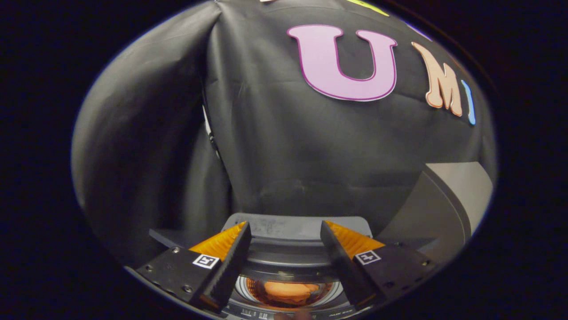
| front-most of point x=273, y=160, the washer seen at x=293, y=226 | The washer seen at x=293, y=226. |
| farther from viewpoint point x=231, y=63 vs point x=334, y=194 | Point x=334, y=194. |
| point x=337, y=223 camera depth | 31.3 centimetres. |
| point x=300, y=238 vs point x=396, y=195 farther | Point x=396, y=195. |
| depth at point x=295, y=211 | 53.3 centimetres. |
